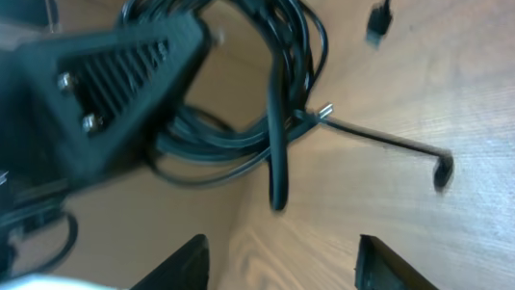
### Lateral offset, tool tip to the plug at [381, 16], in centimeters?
6.1cm to the right

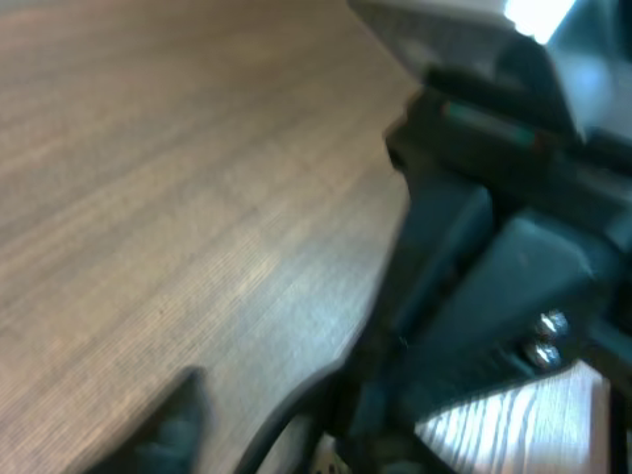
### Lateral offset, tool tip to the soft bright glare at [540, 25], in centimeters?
4.1cm to the right

